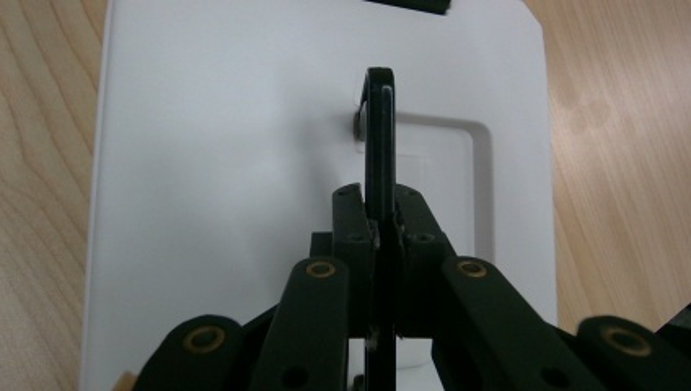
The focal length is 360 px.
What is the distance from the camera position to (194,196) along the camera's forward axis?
5.52 inches

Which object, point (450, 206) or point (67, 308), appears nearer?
point (67, 308)

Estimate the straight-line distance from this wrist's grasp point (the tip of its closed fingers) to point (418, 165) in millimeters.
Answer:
72

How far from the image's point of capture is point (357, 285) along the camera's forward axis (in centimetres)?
7.7

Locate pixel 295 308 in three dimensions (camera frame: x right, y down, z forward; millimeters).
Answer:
(-8, 19, 60)

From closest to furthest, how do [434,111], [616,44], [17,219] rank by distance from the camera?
[17,219] → [434,111] → [616,44]

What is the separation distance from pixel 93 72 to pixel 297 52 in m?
0.080

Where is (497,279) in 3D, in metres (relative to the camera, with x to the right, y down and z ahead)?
(0.030, 0.016, 0.068)

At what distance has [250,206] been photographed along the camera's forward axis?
14.6 cm

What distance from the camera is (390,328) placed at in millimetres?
85

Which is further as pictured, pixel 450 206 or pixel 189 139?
pixel 450 206

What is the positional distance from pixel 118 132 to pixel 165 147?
0.056 feet

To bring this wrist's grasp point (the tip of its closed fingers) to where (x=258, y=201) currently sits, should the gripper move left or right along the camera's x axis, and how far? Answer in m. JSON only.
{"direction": "left", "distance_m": 0.045}

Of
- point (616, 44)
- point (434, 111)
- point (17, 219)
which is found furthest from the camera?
point (616, 44)

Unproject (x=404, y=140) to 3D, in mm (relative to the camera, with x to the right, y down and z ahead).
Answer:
(30, -27, 175)

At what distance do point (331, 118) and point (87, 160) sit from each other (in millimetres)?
97

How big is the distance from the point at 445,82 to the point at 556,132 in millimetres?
77

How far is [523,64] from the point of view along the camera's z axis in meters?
0.200

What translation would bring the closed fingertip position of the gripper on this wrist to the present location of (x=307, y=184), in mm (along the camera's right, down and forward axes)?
(-25, -11, 42)

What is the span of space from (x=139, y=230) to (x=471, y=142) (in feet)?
0.525

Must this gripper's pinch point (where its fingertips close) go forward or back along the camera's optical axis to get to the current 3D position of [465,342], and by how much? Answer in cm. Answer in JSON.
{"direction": "back", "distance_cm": 5.2}

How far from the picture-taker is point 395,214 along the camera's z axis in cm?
9.2

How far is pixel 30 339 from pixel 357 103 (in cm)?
15.3

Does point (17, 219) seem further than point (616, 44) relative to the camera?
No

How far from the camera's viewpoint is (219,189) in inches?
5.64

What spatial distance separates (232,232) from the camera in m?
0.143

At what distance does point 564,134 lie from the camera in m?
0.205
